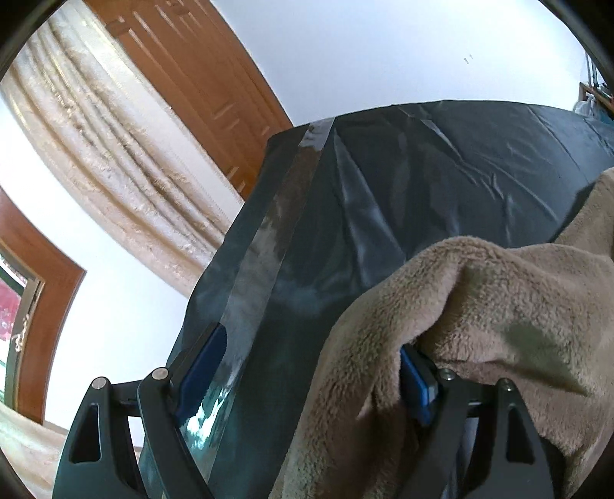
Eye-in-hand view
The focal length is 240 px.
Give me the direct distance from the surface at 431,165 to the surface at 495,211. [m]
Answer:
0.079 meters
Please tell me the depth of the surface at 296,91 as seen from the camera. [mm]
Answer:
1167 millimeters
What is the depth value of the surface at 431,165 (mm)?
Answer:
181 millimeters
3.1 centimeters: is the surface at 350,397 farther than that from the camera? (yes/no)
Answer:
Yes
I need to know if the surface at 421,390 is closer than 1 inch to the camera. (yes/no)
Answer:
No
